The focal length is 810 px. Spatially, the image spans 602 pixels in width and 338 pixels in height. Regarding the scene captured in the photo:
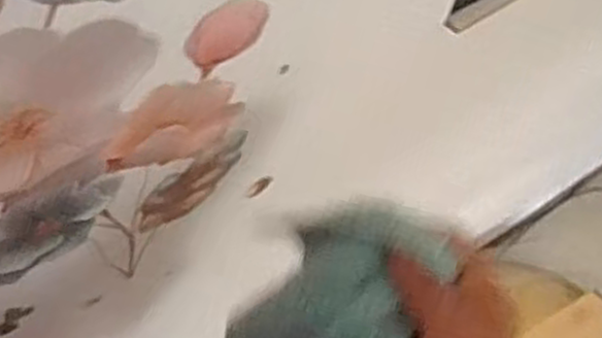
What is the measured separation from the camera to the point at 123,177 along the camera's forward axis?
0.423 m

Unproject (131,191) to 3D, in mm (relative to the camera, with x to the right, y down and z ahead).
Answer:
(-94, 12, 440)

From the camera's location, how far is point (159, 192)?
0.466 metres

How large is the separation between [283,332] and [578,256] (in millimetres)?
1287

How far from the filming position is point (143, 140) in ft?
1.335

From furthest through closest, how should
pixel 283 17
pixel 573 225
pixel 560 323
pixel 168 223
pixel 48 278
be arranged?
pixel 573 225 > pixel 560 323 > pixel 168 223 > pixel 48 278 > pixel 283 17

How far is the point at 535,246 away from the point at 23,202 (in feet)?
4.544

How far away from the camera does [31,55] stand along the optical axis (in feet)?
0.985

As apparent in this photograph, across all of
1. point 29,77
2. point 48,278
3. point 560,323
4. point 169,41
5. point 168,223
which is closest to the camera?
point 29,77

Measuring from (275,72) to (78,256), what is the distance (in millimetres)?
158

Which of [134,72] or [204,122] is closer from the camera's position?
[134,72]

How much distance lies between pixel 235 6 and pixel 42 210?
5.50 inches

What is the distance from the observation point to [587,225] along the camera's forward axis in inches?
63.05

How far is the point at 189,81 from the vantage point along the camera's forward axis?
0.389 m

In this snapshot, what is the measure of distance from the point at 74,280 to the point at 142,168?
110mm

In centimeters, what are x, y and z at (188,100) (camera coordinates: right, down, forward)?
(-5.7, -3.4, 40.1)

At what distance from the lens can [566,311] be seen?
4.274 feet

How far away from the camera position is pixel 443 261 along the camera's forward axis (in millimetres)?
404

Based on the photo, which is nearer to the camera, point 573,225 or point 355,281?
point 355,281

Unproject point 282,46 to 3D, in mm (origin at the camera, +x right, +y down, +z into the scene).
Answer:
(-10, -64, 425)

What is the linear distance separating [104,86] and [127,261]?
0.197m

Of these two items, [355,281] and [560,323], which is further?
[560,323]

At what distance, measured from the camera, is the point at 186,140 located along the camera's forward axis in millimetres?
434
